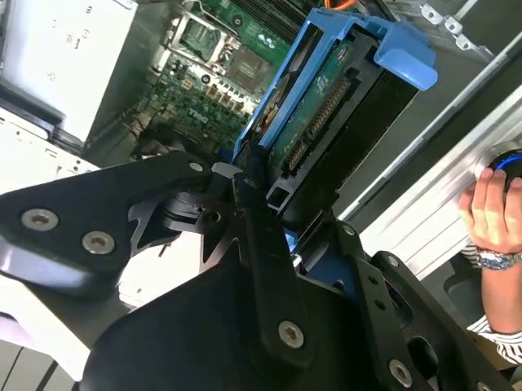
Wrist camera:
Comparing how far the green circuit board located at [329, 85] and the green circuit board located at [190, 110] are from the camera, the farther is the green circuit board located at [190, 110].
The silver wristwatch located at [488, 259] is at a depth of 0.498 meters.
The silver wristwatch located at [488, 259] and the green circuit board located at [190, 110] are 0.498 meters apart.
